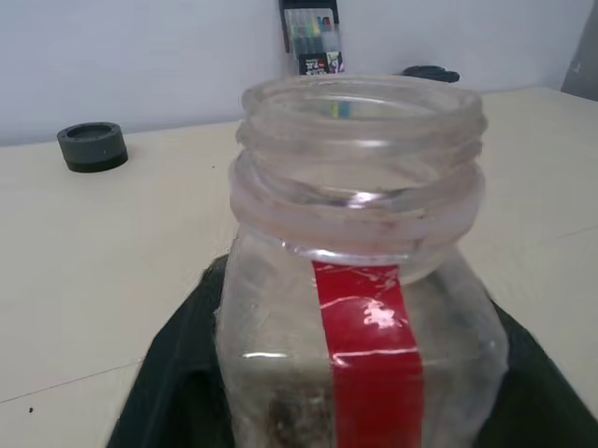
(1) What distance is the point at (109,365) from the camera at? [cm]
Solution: Close to 20.1 cm.
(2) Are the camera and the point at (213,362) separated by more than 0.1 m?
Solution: No
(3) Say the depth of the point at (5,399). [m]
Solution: 0.184 m or so.
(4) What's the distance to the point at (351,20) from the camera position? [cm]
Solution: The depth is 56.1 cm.
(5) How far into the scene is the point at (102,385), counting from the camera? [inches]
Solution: That's 7.5 in.
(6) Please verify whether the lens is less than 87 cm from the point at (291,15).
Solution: Yes
